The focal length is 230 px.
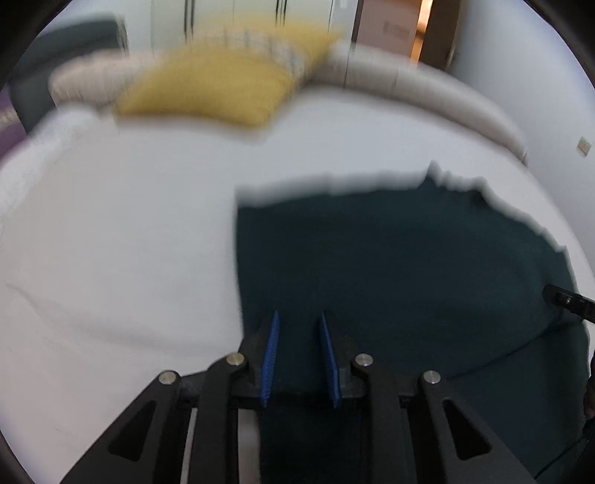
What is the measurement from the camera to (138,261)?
141mm

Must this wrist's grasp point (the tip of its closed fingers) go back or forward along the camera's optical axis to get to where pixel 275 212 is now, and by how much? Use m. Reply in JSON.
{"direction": "forward", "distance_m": 0.042}

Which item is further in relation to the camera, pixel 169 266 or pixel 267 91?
pixel 267 91

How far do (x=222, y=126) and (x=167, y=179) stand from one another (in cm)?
14.3

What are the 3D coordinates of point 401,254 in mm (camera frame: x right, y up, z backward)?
(75, 2, -153)

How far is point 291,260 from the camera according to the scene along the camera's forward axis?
147 mm

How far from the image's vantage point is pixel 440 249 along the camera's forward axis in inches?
6.29

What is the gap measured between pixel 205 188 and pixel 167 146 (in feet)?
0.44

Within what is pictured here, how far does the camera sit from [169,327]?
0.379 ft

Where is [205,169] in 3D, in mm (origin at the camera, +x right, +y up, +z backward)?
(-96, 91, -213)

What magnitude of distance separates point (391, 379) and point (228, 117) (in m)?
0.35

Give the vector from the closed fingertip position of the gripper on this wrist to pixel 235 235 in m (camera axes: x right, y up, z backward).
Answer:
(-0.045, 0.050, -0.030)

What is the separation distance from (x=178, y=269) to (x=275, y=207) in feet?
0.29

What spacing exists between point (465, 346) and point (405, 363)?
0.05 m

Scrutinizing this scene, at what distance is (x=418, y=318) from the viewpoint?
125 millimetres

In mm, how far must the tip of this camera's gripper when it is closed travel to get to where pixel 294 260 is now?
37

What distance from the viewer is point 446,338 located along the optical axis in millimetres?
117

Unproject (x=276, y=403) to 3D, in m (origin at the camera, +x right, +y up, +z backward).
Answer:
(-0.011, -0.074, -0.097)

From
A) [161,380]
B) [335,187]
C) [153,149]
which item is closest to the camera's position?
[161,380]

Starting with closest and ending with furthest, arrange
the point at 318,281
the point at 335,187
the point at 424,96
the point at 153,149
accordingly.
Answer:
the point at 318,281 → the point at 335,187 → the point at 153,149 → the point at 424,96

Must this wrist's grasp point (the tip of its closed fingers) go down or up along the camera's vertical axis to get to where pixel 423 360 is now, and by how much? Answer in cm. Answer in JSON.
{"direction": "down", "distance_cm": 2.7}

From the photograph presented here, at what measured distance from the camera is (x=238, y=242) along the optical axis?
157 mm

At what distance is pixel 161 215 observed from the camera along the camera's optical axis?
0.17 m

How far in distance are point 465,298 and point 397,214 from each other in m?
0.09

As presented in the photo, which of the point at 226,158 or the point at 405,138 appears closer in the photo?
the point at 226,158

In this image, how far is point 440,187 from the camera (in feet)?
0.70

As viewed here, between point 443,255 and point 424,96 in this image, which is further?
point 424,96
